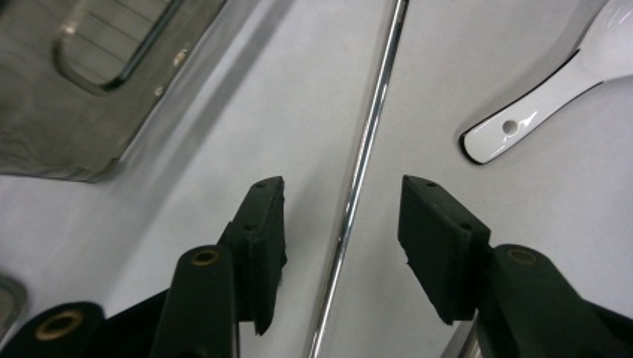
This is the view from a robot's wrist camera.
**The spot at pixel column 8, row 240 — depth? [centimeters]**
12.7 cm.

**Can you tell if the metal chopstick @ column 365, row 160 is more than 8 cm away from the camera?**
Yep.

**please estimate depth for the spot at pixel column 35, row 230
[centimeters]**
12.8 cm.

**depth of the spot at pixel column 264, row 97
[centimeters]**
14.2 cm.

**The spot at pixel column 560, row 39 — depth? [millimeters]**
159 mm.

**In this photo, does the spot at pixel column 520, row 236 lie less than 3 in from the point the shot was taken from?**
Nope.

